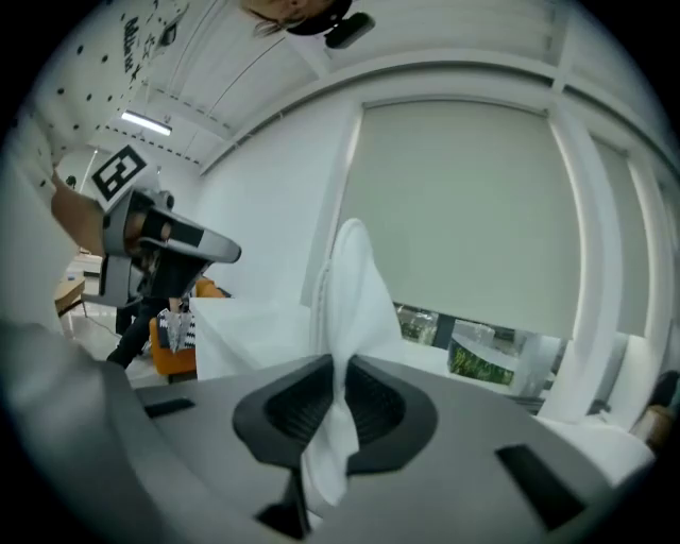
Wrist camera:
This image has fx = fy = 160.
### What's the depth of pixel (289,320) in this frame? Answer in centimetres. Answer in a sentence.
From the lens, pixel (289,320) is about 75.5 cm away.

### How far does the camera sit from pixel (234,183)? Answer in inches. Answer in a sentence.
The range from the camera to pixel (234,183) is 61.0 in.

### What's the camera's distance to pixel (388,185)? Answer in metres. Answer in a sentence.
Pixel (388,185) sits 0.883 m from the camera.

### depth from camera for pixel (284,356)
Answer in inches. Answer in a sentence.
The distance from the camera to pixel (284,356) is 24.7 in.

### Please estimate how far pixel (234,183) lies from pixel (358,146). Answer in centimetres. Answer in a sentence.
Measured point to point, pixel (234,183) and pixel (358,146) are 151.7 cm apart.

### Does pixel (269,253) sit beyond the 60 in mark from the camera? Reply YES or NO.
NO

